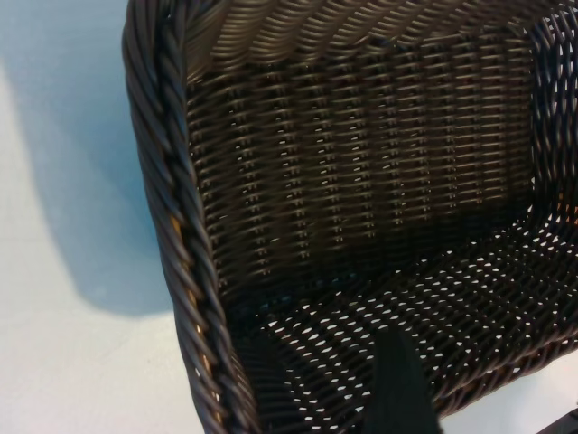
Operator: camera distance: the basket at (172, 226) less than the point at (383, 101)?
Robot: Yes.
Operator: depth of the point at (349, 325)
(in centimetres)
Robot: About 15.8 cm.
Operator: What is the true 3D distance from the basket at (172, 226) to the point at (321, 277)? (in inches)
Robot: About 3.2 in.
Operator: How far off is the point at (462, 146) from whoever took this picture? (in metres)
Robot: About 0.184 m.
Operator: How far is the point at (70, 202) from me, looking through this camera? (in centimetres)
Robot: About 13.5 cm.
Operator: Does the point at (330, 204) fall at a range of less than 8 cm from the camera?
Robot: No.
